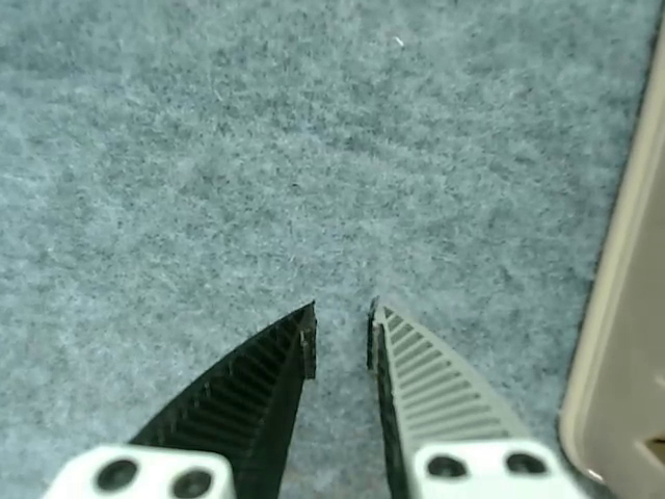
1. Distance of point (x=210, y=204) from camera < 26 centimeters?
yes
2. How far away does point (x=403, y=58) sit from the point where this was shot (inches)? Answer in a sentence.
The estimated depth of point (x=403, y=58) from the camera is 4.5 inches.
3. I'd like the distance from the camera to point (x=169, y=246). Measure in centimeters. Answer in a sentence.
From the viewpoint of this photo, point (x=169, y=246) is 12.5 centimeters away.
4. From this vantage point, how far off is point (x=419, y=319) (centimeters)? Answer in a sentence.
In this image, the depth of point (x=419, y=319) is roughly 12.6 centimeters.
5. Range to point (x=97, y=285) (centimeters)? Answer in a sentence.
The z-distance from the camera to point (x=97, y=285) is 12.8 centimeters.
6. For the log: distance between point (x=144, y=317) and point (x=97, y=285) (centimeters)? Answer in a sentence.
The real-world distance between point (x=144, y=317) and point (x=97, y=285) is approximately 1.5 centimeters.
